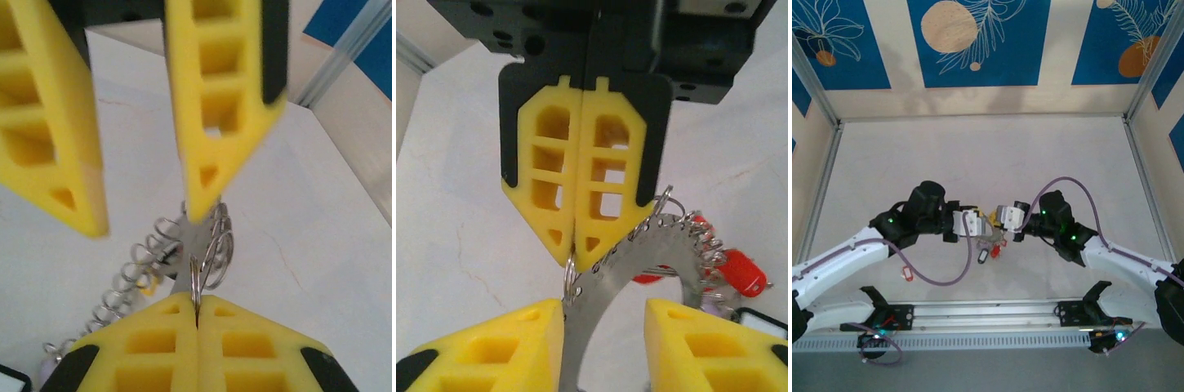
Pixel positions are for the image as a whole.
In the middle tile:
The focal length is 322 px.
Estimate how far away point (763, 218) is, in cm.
25.8
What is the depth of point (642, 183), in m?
0.099
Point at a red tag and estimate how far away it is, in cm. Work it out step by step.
Position in the image: (741, 273)
Edge pixels: (731, 285), (753, 262)
Size in pixels = sqrt((753 - 731)**2 + (285 - 262)**2) = 32 px
Real size ~ 2.3 cm
Depth = focal length * real size / size in pixels = 322 * 2.3 / 32 = 23.1 cm
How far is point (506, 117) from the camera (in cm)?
10.0
